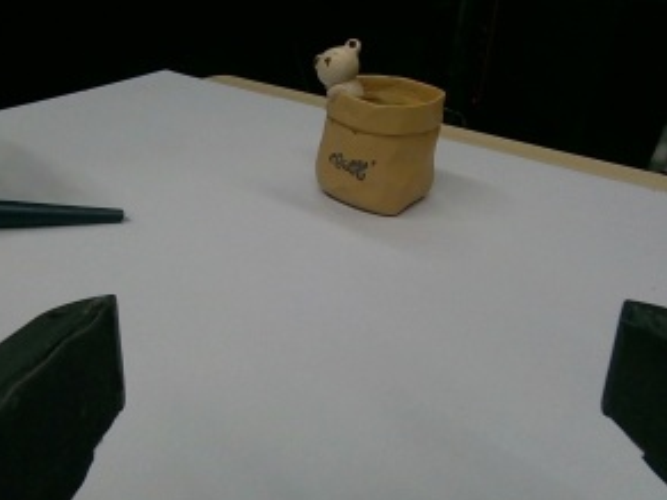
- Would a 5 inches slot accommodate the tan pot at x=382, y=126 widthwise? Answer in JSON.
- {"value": true}
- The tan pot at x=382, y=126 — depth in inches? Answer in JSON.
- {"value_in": 12.3}
